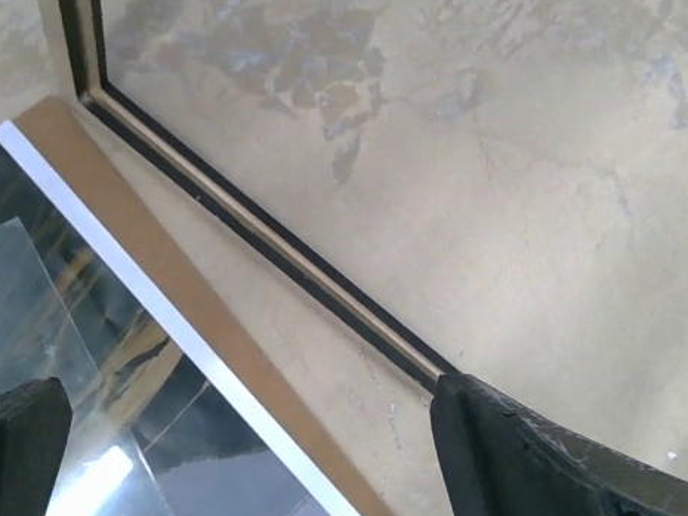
the spot at pixel (219, 292) observed depth:
36cm
the spot at pixel (77, 420) depth from viewpoint:
33cm
range to the spot at pixel (108, 484):
33cm
the spot at pixel (375, 459) camera depth:
37cm
more distant of the spot at pixel (159, 376) / the spot at pixel (647, 207):
The spot at pixel (647, 207)
true distance the spot at pixel (647, 207) to the spot at pixel (77, 420):
38cm
line length the spot at pixel (159, 376) to the spot at pixel (28, 343):
7cm
